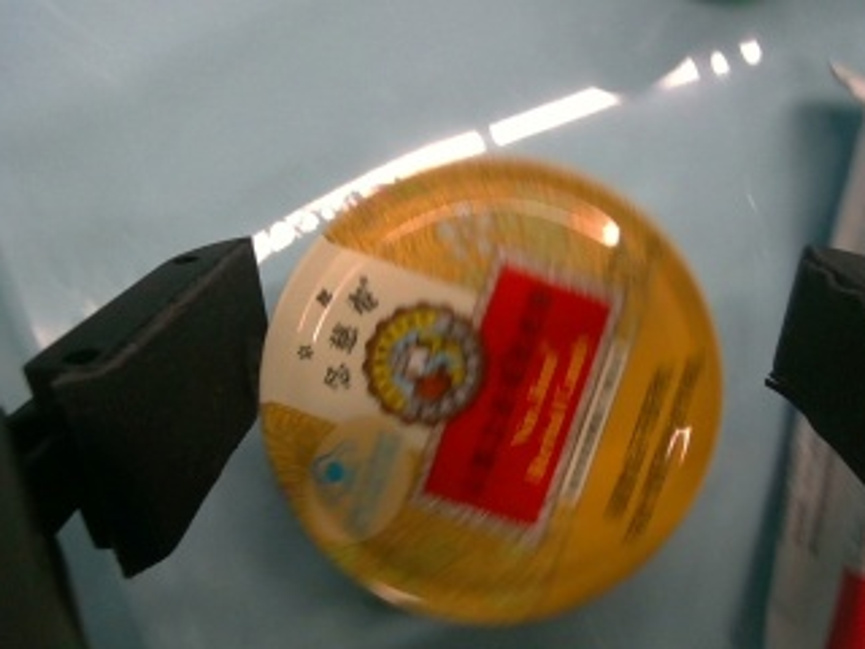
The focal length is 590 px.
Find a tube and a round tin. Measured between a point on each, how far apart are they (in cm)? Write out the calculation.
Tube: at (836, 515), depth: about 10.2 cm
Round tin: at (493, 393), depth: about 8.1 cm
Gap across the image: about 6.5 cm
Depth gap = 10.2 - 8.1 = 2.1 cm
Distance = sqrt(gap across the image^2 + depth gap^2) = sqrt(6.5^2 + 2.1^2) = 6.8 cm
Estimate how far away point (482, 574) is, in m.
0.079
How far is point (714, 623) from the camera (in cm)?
11.5
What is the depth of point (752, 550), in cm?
11.6
